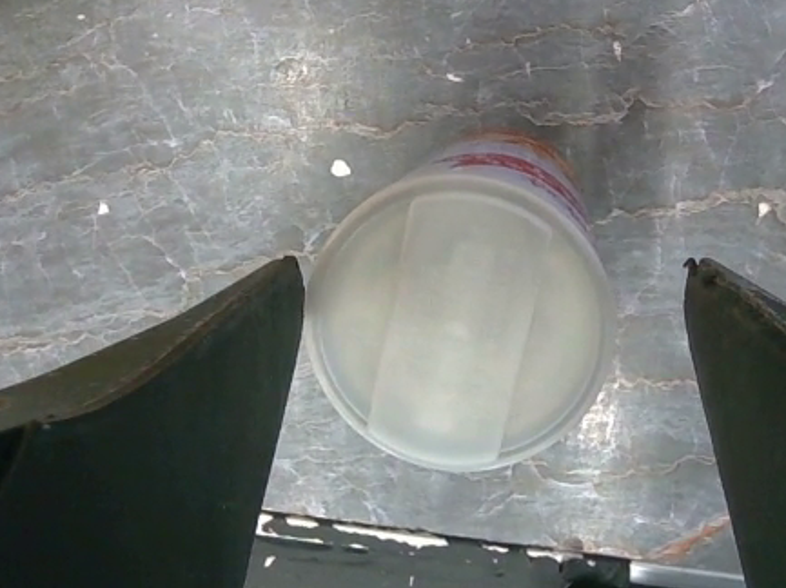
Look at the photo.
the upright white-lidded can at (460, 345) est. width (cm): 6.5
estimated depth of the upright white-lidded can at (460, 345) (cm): 15.0
